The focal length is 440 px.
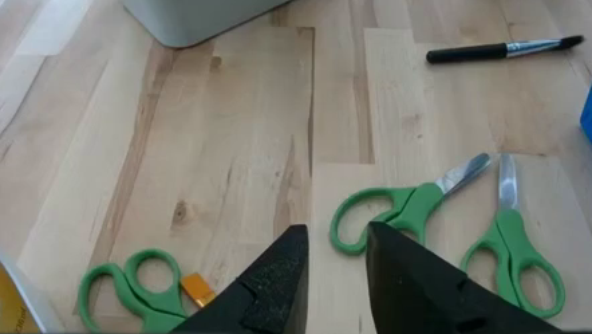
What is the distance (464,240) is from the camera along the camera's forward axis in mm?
265

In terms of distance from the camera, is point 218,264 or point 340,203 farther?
point 340,203

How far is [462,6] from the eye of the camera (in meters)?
0.41

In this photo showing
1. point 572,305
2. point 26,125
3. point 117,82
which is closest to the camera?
point 572,305

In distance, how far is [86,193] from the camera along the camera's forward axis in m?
0.29

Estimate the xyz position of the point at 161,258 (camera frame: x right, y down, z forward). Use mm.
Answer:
(-80, 54, 259)

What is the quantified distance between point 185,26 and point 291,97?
4.23 inches

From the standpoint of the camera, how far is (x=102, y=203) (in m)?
0.28

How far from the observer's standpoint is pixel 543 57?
0.37 metres

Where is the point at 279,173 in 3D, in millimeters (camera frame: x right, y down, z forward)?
(-11, 4, 297)

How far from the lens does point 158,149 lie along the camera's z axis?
1.016 ft

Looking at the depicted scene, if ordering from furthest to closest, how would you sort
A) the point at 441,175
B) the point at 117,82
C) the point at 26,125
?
1. the point at 117,82
2. the point at 26,125
3. the point at 441,175

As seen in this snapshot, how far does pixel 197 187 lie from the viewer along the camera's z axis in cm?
29.0

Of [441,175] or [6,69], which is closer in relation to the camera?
[441,175]

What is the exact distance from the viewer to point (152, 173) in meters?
0.30

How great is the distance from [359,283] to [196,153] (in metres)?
0.14

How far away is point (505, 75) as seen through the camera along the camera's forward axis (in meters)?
0.35

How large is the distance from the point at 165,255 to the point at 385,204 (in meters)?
0.14

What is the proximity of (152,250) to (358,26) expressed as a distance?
0.27 meters

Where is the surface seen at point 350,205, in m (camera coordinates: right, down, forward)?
(0.035, 0.025, 0.279)

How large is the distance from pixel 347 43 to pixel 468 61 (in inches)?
4.05

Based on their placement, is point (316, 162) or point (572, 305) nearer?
point (572, 305)

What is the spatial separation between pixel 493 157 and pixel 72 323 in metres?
0.28
